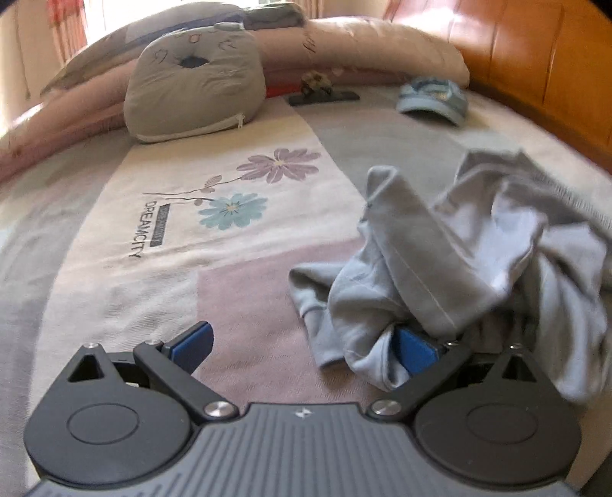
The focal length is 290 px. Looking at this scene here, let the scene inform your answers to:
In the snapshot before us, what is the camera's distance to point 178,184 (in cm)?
33.7

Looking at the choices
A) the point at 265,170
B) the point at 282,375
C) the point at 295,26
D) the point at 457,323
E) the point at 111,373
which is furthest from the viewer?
the point at 295,26

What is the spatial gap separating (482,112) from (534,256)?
2.239 ft

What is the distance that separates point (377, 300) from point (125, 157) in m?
0.514

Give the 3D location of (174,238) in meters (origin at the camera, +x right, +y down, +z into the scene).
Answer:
(-0.126, -0.018, 0.257)

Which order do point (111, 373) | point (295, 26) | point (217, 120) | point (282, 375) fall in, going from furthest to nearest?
point (295, 26) > point (217, 120) > point (282, 375) > point (111, 373)

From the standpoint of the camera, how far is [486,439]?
0.142 ft

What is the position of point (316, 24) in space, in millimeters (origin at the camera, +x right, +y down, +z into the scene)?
(38, -659, 608)

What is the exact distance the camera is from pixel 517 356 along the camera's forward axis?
7.3cm

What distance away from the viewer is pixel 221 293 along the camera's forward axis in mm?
208

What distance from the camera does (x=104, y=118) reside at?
577mm

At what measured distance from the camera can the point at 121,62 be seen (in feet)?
1.773

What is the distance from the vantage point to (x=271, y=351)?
0.172 m

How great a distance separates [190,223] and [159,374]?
0.228 metres

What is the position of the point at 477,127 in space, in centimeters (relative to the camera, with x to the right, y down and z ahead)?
(36.7, -27.5, 47.7)

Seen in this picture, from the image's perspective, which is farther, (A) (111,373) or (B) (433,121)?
(B) (433,121)

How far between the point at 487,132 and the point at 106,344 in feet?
2.256

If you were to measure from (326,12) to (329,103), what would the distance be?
1.969 meters

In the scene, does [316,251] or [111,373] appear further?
[316,251]

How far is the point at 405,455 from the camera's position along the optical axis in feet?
0.148

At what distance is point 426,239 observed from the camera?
11.4cm

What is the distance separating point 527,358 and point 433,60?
93.1cm

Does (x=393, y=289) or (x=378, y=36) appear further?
(x=378, y=36)
